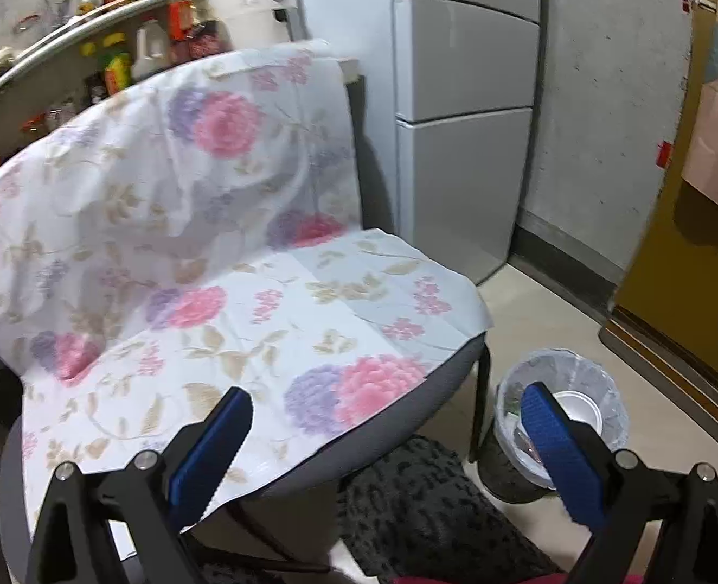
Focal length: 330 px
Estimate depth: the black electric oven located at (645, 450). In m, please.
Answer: I can't tell, because I don't see any black electric oven.
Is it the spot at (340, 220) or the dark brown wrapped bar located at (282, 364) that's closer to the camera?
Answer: I'd need a view that shows the dark brown wrapped bar, and this one doesn't.
Which is nearer to us in this shot, the spot at (228, 61) or the spot at (343, 48)?
Answer: The spot at (228, 61).
Give me the depth of the spot at (108, 390). In m, please.
Answer: 0.362 m.
